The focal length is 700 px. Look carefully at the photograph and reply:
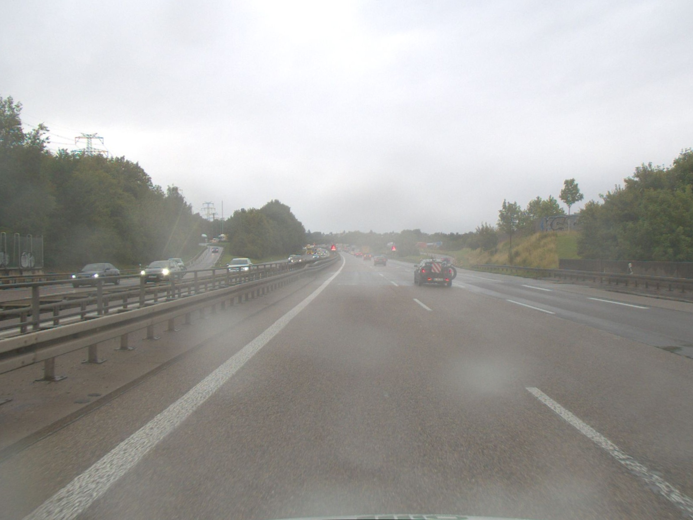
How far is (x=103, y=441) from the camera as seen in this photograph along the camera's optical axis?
5986 mm

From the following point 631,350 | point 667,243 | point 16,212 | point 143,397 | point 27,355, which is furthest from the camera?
point 16,212

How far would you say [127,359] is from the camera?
10093 millimetres

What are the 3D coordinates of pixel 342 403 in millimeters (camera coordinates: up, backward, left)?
(-1470, -7534, 38)

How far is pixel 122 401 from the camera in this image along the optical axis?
755 cm

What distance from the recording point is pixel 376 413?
7024mm

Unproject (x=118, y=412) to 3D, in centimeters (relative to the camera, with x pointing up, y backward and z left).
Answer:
(-145, -709, 228)

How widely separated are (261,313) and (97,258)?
66294 mm

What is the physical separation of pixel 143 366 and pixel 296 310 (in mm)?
10687

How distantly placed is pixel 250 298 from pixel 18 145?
137 feet

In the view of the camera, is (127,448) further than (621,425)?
No

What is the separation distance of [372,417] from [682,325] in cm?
1251

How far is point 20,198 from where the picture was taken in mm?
56415

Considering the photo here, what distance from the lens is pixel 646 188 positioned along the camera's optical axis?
47.6m

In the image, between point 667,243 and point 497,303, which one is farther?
point 667,243

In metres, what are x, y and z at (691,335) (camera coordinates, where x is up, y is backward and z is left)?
(-1.51, -14.32, -7.21)

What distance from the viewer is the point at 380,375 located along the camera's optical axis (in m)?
9.21

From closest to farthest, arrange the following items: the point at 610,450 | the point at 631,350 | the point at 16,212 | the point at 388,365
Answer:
the point at 610,450
the point at 388,365
the point at 631,350
the point at 16,212

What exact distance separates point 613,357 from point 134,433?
25.4ft

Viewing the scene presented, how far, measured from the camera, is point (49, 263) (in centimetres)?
6543

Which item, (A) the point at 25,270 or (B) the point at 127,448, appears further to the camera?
(A) the point at 25,270

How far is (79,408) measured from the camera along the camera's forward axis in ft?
22.8

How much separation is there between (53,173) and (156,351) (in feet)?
212
